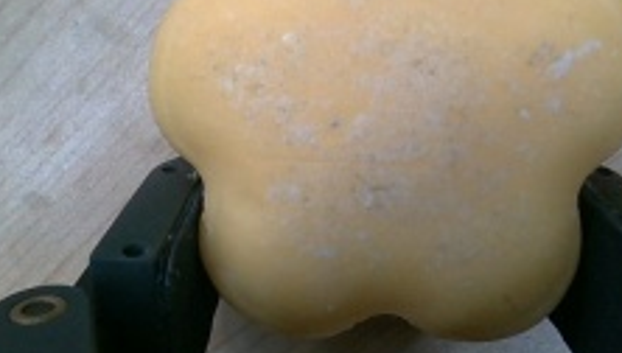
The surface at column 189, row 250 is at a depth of 7.8 centimetres.
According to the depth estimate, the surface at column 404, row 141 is 6.9 centimetres from the camera.
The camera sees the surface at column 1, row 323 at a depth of 6.5 centimetres.
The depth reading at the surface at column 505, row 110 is 6.9 centimetres.
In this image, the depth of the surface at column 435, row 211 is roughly 7.1 centimetres.
